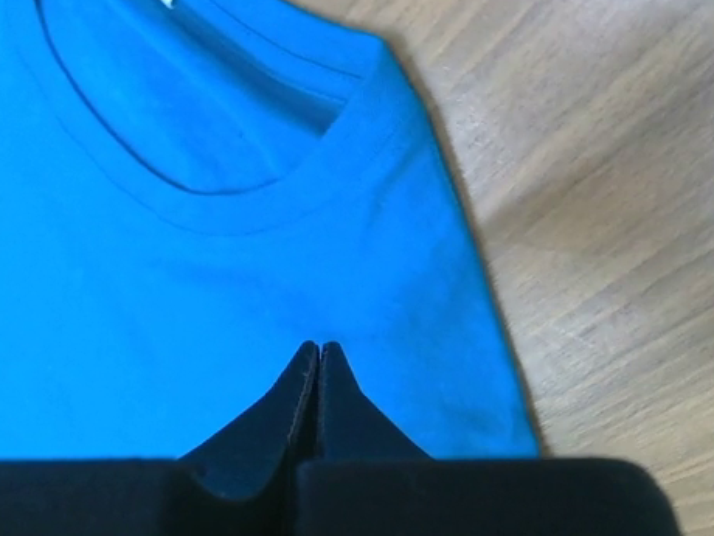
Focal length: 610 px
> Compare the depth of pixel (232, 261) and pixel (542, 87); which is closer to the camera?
pixel (542, 87)
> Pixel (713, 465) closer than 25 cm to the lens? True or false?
True.
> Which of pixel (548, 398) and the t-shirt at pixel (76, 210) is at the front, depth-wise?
pixel (548, 398)
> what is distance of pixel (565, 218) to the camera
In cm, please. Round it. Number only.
18
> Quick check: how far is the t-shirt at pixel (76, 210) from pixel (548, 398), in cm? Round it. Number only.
20
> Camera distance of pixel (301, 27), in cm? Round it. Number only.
19
